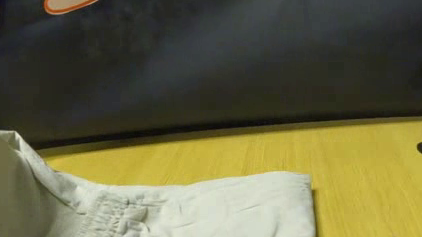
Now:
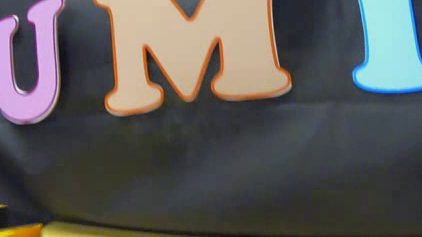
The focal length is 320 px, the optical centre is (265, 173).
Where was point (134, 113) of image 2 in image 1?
[77, 8]
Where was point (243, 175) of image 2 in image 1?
[206, 58]
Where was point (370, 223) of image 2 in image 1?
[353, 102]
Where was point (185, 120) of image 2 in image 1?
[135, 7]
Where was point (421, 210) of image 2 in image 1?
[408, 88]
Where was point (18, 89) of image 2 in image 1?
out of view
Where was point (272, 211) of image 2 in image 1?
[243, 95]
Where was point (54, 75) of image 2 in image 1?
out of view
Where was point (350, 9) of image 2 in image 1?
out of view
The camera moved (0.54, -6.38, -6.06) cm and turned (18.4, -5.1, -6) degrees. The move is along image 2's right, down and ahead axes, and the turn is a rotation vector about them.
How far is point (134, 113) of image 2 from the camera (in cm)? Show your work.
In image 1: (77, 8)
Lens distortion: too large to triangulate
Depth ≈ 61.3 cm
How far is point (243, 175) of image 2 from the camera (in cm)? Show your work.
In image 1: (206, 58)
Lens distortion: too large to triangulate
Depth ≈ 64.1 cm
